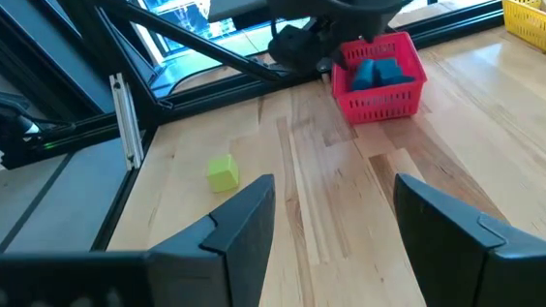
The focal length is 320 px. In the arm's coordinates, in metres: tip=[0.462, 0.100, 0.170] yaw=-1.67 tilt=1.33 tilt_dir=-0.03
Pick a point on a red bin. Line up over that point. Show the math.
Red bin: pixel (377, 76)
Going straight down, the gripper lands: below the image
Error right in the image ≈ 0.054 m
Error up in the image ≈ 0.341 m
Image right, in the arm's axes = (cos(yaw), sin(yaw)) = (cos(-1.67), sin(-1.67)) = (-0.099, -0.995)
Image up, in the arm's axes = (-sin(yaw), cos(yaw)) = (0.995, -0.099)
Move = error right × image right + error up × image up = 0.054 × (-0.099, -0.995) + 0.341 × (0.995, -0.099) = (0.334, -0.087) m
Goal = tip + move = (0.462, 0.100) + (0.334, -0.087) = (0.796, 0.013) m
Distance to move = √(0.334² + (-0.087)²) = 0.345 m
Lined up before the move (within 0.02 m)? 0.345 ≥ 0.02, so no
